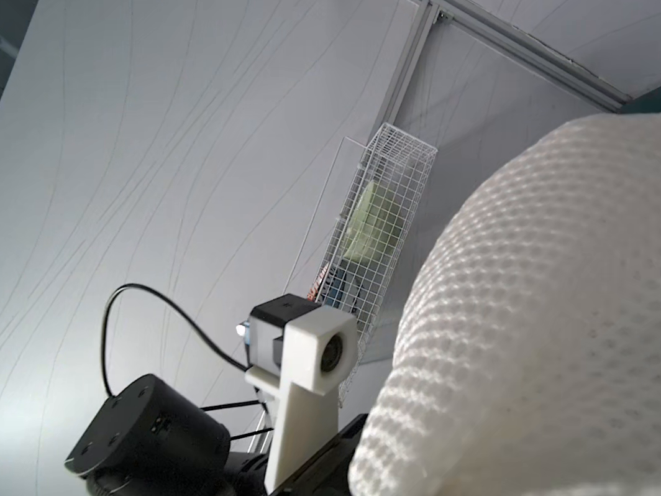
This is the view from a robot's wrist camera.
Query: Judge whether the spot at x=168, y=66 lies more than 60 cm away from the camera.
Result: Yes
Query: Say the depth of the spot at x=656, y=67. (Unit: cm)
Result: Approximately 65.9 cm
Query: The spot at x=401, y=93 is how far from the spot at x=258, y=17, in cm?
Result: Approximately 26.0 cm
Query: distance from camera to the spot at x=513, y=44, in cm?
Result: Approximately 74.5 cm
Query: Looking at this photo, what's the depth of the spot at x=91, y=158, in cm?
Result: Approximately 71.4 cm
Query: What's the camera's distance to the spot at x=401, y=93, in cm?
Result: Approximately 74.2 cm
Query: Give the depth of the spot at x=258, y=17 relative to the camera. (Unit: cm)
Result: Approximately 73.5 cm
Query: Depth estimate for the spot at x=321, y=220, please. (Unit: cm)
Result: Approximately 73.0 cm
